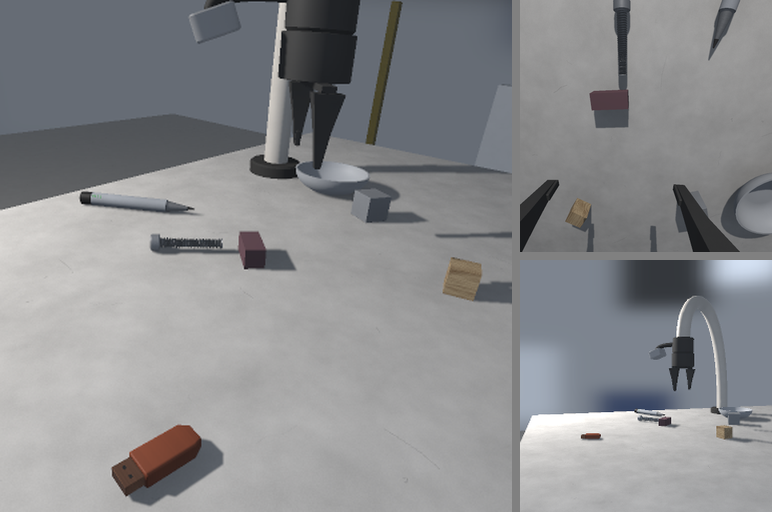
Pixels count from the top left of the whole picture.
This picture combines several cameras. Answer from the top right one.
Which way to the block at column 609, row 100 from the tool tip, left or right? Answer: Left
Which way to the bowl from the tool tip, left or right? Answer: Right
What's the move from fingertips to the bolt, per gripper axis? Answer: Right 1 millimetre / up 141 millimetres / forward 94 millimetres
